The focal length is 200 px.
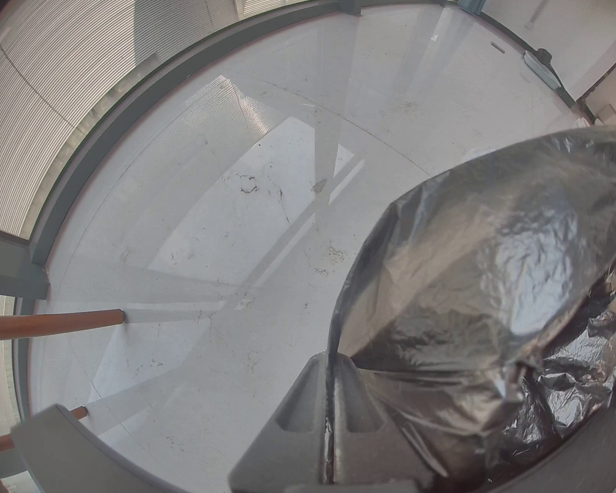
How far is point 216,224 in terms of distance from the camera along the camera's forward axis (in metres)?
0.330

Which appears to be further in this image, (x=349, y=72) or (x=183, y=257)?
(x=349, y=72)

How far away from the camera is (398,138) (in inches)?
14.39

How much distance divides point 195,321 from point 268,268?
0.152 m

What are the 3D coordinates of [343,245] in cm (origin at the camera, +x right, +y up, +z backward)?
(5.7, 0.2, -31.3)

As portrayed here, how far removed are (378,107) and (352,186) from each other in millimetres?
240

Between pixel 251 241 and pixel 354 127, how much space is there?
0.312 meters

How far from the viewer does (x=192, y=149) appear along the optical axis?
37.7 cm

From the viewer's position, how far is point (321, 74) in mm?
427

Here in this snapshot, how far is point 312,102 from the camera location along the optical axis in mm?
397

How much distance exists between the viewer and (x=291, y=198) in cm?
33.6

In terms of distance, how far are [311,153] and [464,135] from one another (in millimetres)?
398

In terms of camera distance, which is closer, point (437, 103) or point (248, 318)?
point (248, 318)

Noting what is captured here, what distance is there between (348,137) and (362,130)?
0.037m

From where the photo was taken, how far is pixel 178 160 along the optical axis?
372mm

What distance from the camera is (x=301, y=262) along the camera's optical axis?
0.308 metres

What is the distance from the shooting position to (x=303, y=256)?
31.0 centimetres

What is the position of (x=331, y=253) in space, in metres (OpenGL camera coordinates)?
(0.036, -0.011, -0.310)

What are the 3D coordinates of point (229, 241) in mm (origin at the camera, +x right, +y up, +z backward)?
(-131, 9, -321)

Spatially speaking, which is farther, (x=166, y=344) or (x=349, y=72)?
(x=349, y=72)

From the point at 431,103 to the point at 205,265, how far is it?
0.648 metres
